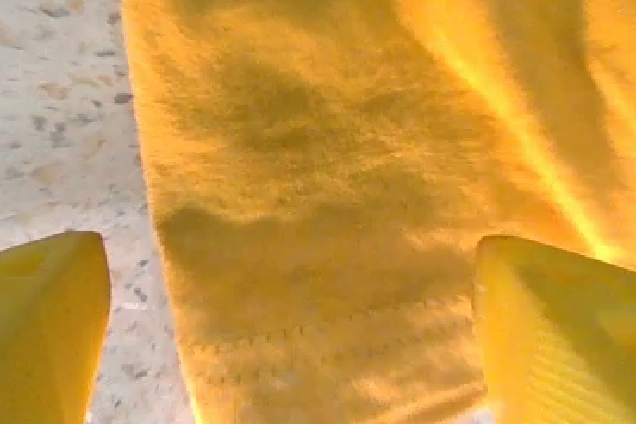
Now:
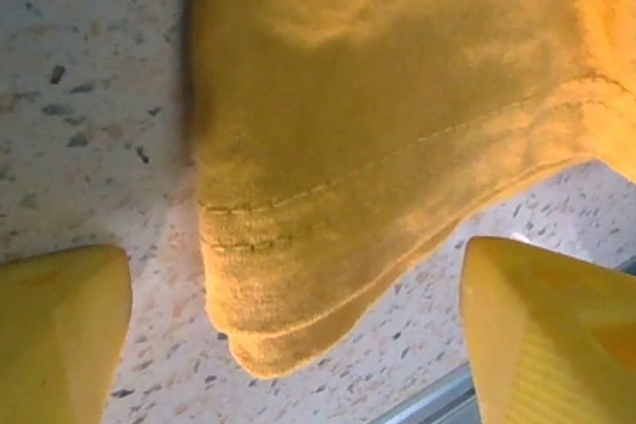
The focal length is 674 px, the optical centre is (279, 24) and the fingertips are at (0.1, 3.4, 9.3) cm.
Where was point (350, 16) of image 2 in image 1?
[269, 203]
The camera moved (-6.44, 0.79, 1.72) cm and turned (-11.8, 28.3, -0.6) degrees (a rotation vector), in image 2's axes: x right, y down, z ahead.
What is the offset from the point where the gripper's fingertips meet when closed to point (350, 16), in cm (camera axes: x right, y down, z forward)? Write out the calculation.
Match in image 1: (269, 203)
Lens distortion: small
Without the rotation = (269, 203) rotated by (11.8, -28.3, 0.6) degrees = (-92, 70)
Shift in x = -92 - 350 = -442 px
Pixels from centre = -92 - 279 = -371 px
Depth = (focal length · move right - pixels from centre · move ahead) / shift = (674 · (-6.44) - (-371) · 1.72) / (-442) = (-4340.56 - (-638.12)) / (-442) = -3702.44 / (-442) = 8.4 cm
Right of the camera = (x - centre x) · depth / focal length = (350 - 279) · 8.4 / 674 = 0.9 cm
Down from the camera = (y - centre y) · depth / focal length = (16 - 24) · 8.4 / 674 = -0.1 cm
Offset = (right, down, depth) - fingertips = (0.9, -0.1, 8.4) - (0.1, 3.4, 9.3) = (0.8, -3.5, -0.9) cm
Between the fingers? no
